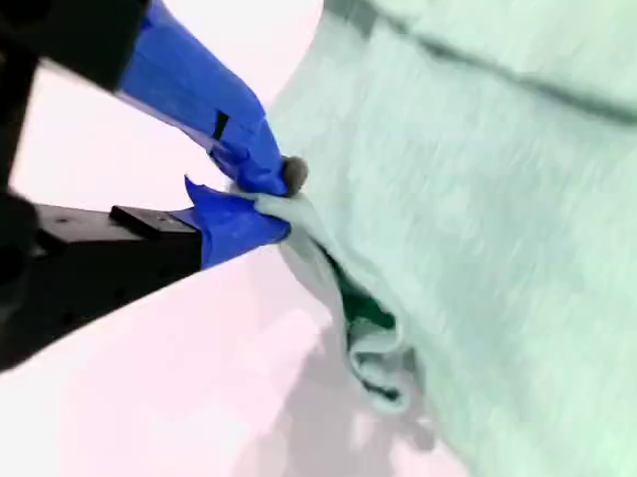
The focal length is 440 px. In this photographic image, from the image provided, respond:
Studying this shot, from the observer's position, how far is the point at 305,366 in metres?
0.16

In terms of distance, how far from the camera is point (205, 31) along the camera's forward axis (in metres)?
0.28

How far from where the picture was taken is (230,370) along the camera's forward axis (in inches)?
7.23

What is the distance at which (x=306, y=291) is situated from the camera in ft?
0.56

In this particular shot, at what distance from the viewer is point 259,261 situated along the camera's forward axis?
0.624 feet

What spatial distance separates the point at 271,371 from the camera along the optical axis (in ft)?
0.56

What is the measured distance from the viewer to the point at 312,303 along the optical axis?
0.548 ft
